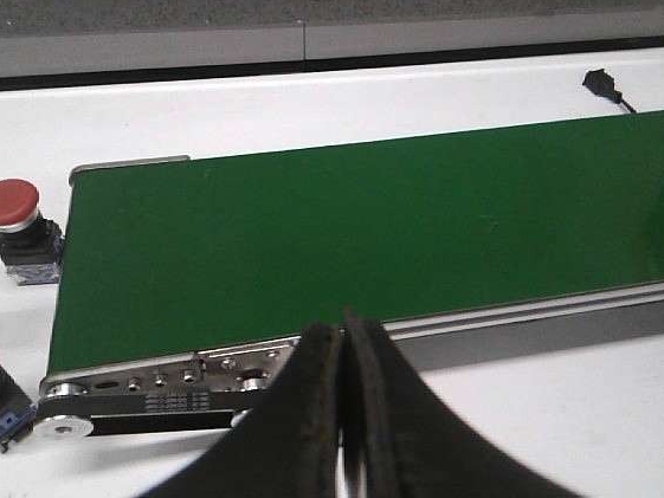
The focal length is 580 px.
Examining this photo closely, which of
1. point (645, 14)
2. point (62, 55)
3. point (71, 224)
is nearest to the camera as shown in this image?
point (71, 224)

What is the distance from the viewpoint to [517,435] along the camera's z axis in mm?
364

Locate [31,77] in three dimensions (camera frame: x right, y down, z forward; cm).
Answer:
(-28.2, -16.1, 54.8)

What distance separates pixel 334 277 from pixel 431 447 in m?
0.279

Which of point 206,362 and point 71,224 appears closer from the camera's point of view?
point 206,362

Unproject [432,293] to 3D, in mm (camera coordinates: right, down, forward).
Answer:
(59, 26, 342)

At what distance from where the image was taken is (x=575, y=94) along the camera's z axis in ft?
1.865

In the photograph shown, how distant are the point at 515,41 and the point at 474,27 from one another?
55 millimetres

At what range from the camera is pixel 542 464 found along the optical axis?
354 millimetres

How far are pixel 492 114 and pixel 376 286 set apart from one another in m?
0.282

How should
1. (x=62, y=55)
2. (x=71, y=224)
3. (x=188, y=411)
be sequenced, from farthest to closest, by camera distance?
(x=62, y=55) > (x=71, y=224) > (x=188, y=411)

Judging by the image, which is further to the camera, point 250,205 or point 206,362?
point 250,205

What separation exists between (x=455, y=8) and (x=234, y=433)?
0.546 meters

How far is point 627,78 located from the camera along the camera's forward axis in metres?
0.586

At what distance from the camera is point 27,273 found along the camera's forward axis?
16.05 inches

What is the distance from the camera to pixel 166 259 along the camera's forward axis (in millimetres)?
352

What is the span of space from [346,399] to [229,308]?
0.235 meters

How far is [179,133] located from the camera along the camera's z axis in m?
0.517

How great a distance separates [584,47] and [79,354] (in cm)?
56.9

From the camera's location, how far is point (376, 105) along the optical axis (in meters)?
0.549

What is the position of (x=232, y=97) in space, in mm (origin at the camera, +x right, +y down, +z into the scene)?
(-95, -144, 549)

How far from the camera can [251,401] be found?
32.2 centimetres

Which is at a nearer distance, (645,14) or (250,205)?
(250,205)
